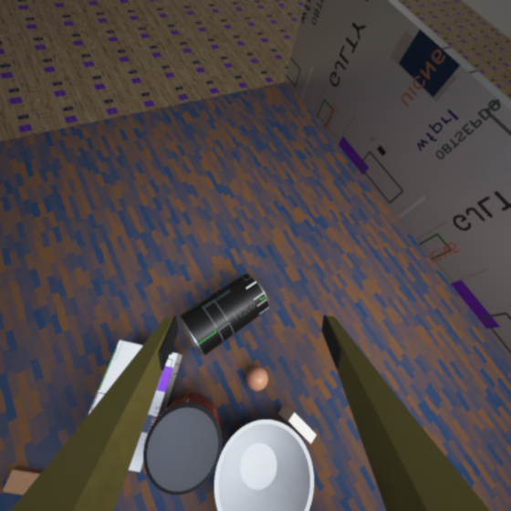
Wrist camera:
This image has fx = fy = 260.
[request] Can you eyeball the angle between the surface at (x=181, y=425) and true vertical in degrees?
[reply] approximately 90 degrees
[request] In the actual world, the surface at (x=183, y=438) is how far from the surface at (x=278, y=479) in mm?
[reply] approximately 166 mm
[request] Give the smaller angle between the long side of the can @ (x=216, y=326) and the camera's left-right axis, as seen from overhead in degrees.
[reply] approximately 37 degrees
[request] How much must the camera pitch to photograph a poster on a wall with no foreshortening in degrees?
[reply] approximately 65 degrees
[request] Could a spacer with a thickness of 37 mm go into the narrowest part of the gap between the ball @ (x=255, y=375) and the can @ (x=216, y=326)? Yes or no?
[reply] yes
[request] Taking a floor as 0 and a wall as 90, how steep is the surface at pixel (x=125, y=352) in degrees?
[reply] approximately 0 degrees
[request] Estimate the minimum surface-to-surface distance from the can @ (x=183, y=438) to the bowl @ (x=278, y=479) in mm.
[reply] approximately 8 mm
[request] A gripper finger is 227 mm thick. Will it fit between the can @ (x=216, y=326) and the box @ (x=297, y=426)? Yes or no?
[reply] no
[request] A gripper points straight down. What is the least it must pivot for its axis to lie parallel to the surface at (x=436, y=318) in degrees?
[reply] approximately 90 degrees
